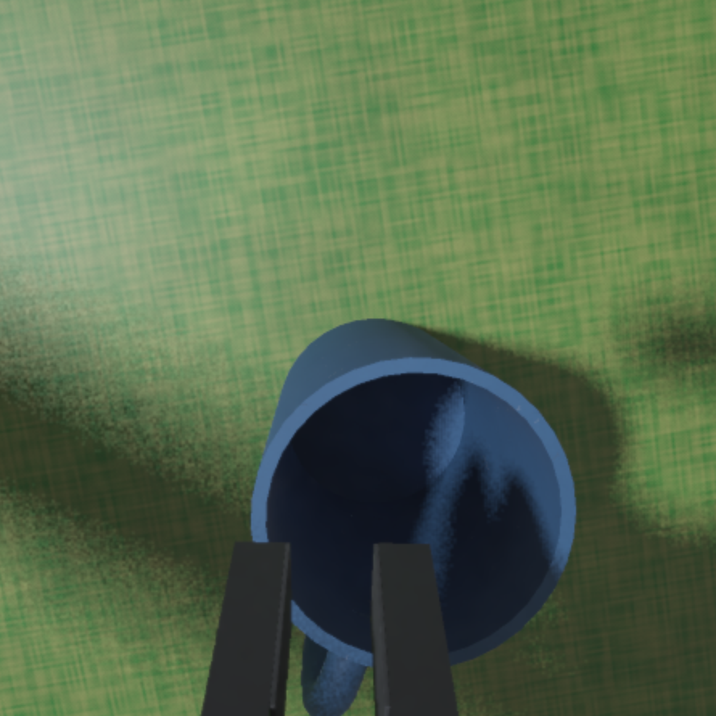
Give the 3D distance separating point (226, 235) and the mug near (407, 491). Answer in mm.
Answer:
107
Could you work out the distance between point (602, 200) and point (707, 395)? Answer in mm.
Answer:
79
Tell me the distance from the camera to the mug near (407, 491). Answer in mm.
Answer:
228
Give me the direct distance from point (597, 502) to point (364, 123). Answer in mm.
Answer:
156
camera to point (597, 502) distance pls
Answer in mm.
Answer:
237
the depth at point (602, 200)? Answer in mm.
Answer:
221
